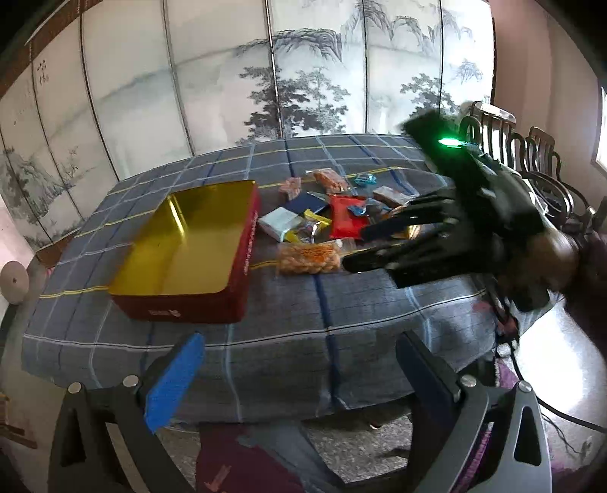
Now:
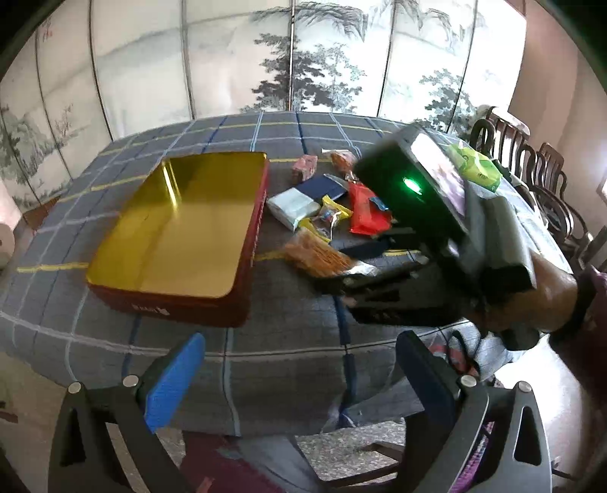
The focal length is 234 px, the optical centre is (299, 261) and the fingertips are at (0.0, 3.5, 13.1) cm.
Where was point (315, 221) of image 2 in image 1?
[298, 232]
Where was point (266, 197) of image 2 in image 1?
[257, 217]
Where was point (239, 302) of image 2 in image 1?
[237, 300]
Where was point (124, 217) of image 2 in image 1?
[138, 245]
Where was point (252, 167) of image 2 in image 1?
[245, 193]
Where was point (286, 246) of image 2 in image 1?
[275, 255]
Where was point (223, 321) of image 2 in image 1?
[224, 318]
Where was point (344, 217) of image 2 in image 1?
[324, 226]
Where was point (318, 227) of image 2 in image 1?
[302, 237]
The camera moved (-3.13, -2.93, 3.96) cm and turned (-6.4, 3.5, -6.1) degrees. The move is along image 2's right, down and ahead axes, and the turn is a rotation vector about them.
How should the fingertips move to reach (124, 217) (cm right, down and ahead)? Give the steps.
Same point in image 1: (138, 245)
Lens distortion: too large to triangulate
Depth: about 23.0 cm
Right of the camera: about -22.2 cm
Down from the camera: about -5.6 cm
Offset = (right, down, depth) - fingertips = (-22.2, -5.6, 23.0) - (0.0, 3.5, 13.1) = (-22.2, -9.1, 9.9) cm
If I closed now, would that point be between the fingertips? no
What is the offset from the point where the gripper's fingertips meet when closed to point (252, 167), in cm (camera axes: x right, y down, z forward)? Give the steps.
Same point in image 1: (245, 193)
Lens distortion: small
Without the rotation = (245, 193) rotated by (6.4, -3.5, 6.1) degrees = (237, 156)
Parallax in x = 237 - 252 = -15 px
Pixels from centre = 237 - 299 = -62 px
Depth = (focal length * move right - pixels from centre * move ahead) / parallax = (234 * (-3.13) - (-62) * 3.96) / (-15) = (-732.42 - (-245.52)) / (-15) = -486.9 / (-15) = 32.5 cm
Right of the camera: about -7.0 cm
Down from the camera: about -14.1 cm
Offset = (right, down, depth) - fingertips = (-7.0, -14.1, 32.5) - (0.0, 3.5, 13.1) = (-7.0, -17.6, 19.4) cm
If I closed now, would that point be between the fingertips? no
